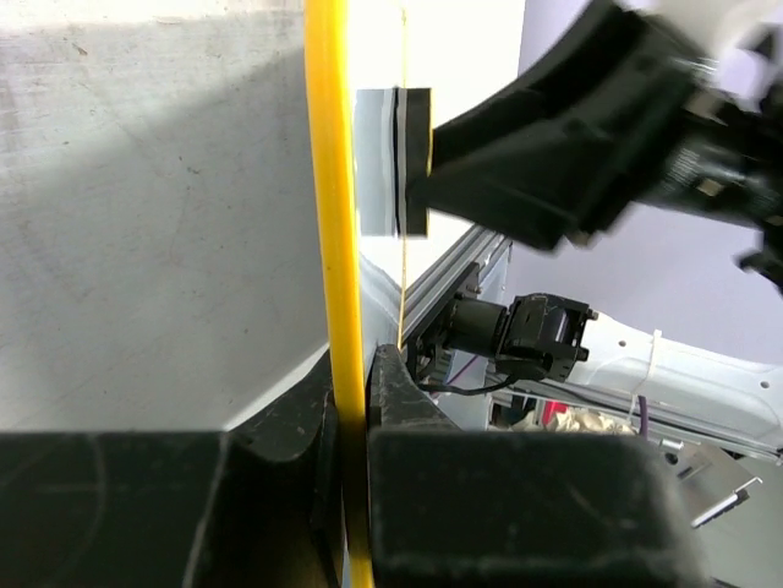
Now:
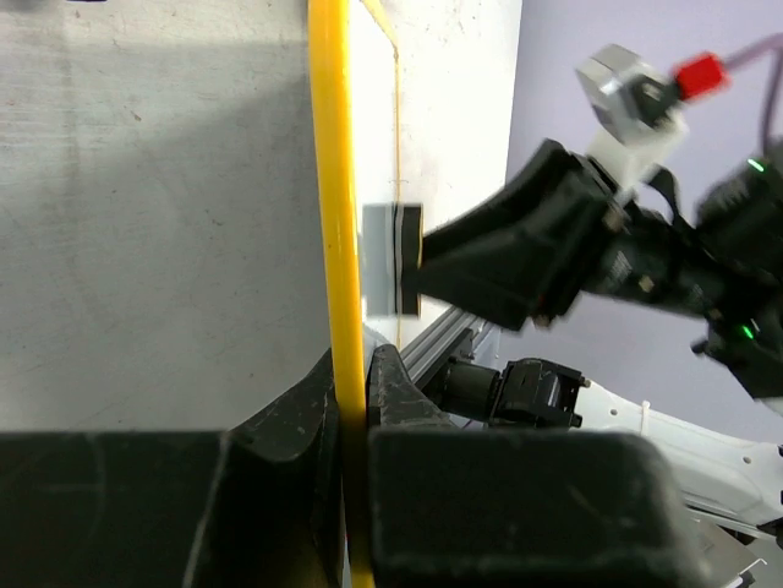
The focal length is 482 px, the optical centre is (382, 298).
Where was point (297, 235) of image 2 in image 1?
[287, 178]
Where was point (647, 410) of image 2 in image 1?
[658, 340]
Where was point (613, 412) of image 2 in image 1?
[622, 343]
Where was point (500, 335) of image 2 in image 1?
[509, 265]
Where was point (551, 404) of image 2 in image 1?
[558, 340]
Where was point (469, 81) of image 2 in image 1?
out of view
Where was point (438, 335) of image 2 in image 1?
[444, 269]
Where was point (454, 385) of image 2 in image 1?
[460, 321]
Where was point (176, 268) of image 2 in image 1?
[151, 226]
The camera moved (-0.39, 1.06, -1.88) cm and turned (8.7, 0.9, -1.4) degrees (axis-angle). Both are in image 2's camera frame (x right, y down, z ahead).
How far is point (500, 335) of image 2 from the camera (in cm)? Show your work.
Same point in image 1: (509, 265)
Lens distortion: small
With the camera's turn undone = (509, 265) rotated by (-8.7, -0.9, 1.4) degrees = (501, 341)
Parallax in y = 341 - 335 = 6 px, too small to triangulate
Depth ≈ 83.7 cm
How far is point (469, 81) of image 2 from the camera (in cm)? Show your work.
Same point in image 1: out of view, so can't triangulate
Depth ≈ 48.8 cm
